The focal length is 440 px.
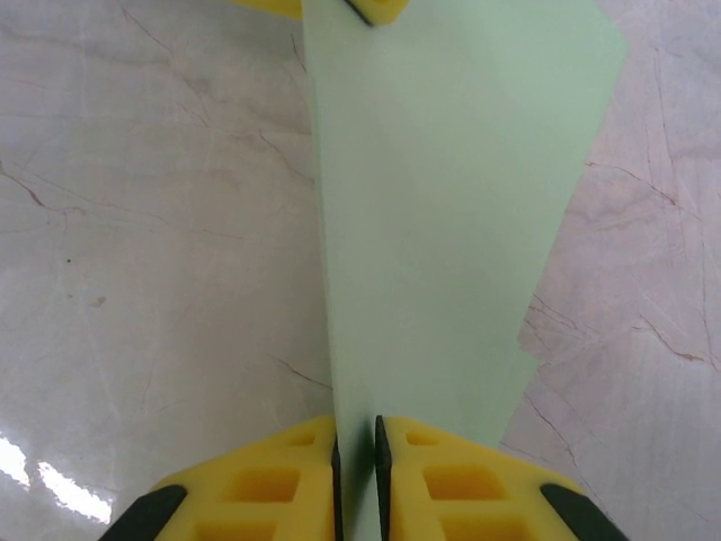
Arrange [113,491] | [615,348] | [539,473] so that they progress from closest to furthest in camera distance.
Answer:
[539,473] → [113,491] → [615,348]

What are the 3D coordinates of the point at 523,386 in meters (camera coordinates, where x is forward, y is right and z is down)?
(0.131, 0.050, 0.034)

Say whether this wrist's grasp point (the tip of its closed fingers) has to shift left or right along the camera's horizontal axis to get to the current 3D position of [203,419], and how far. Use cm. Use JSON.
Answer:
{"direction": "left", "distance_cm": 3.8}

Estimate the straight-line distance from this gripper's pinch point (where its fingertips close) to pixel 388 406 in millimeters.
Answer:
25

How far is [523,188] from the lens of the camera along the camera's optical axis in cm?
13.9

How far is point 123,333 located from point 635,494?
0.16 m

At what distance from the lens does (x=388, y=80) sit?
0.427 ft

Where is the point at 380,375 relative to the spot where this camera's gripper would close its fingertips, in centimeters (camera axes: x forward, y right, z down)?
(2.5, 0.5, -0.8)

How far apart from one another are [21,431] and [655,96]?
0.22 metres

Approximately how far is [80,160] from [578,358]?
0.15 meters

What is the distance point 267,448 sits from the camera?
7.4cm

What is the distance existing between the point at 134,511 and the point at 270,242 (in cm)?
7.1

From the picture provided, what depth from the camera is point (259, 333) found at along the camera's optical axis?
0.370ft

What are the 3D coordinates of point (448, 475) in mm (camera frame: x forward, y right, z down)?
(69, 15, 32)

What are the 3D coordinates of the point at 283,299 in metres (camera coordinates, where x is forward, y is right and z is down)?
(0.115, -0.019, 0.007)

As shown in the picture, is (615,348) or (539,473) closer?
(539,473)

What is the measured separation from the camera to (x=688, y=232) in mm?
156

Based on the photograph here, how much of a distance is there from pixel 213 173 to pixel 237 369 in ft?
0.17

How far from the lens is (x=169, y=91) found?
0.11 m

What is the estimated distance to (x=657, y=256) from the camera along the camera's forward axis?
0.494ft

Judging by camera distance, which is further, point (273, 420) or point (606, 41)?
point (606, 41)

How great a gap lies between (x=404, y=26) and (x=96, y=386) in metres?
0.13

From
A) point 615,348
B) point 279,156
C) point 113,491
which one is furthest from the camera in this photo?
point 615,348

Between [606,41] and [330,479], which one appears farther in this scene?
[606,41]

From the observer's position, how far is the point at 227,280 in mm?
112

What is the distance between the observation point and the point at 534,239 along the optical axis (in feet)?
0.45

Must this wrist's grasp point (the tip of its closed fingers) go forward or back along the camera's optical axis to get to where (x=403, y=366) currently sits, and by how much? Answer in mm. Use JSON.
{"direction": "forward", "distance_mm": 27}
